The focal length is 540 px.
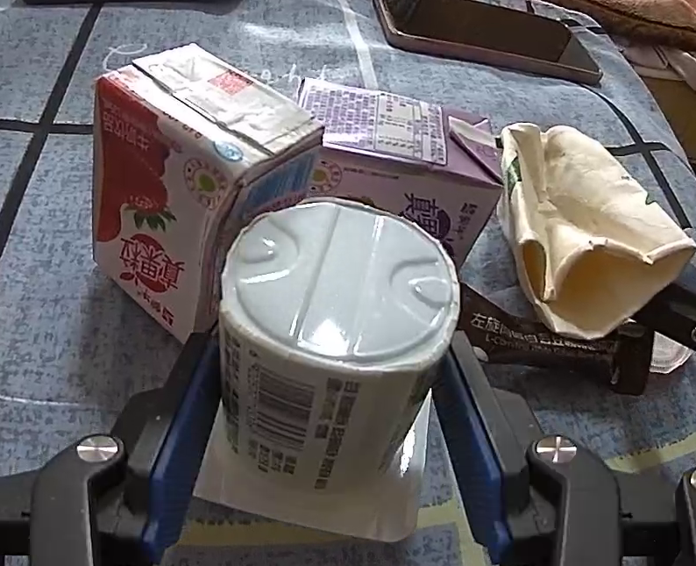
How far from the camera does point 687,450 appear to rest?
169mm

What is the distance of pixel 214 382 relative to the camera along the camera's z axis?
0.11 m

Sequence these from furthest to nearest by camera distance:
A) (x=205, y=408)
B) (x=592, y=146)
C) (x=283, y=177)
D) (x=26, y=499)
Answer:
(x=592, y=146)
(x=283, y=177)
(x=205, y=408)
(x=26, y=499)

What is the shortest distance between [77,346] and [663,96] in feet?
2.91

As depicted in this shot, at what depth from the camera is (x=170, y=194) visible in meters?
0.12

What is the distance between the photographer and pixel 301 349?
0.09m

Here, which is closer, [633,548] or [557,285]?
[633,548]

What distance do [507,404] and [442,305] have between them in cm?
2.3

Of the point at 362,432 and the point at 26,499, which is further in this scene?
the point at 362,432

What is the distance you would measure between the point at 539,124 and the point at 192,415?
9.55 inches

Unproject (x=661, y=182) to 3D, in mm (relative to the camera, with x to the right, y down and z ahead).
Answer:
(172, -49, 256)

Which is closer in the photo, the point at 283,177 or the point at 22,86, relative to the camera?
the point at 283,177

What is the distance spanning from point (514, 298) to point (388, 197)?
6.7 cm

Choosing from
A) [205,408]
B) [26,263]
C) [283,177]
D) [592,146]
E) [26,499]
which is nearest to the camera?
[26,499]

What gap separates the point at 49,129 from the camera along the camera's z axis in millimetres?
199

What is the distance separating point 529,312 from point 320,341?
4.92 inches

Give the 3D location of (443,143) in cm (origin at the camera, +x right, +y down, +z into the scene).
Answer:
(3.0, -4.3, 16.3)

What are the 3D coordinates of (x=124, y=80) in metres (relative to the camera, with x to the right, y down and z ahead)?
(-0.055, -0.048, 0.117)

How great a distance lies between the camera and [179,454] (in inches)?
3.32

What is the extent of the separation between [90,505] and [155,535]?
0.033ft

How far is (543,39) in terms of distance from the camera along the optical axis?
335 mm

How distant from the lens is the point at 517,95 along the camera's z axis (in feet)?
0.92

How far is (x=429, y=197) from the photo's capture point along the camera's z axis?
0.17m
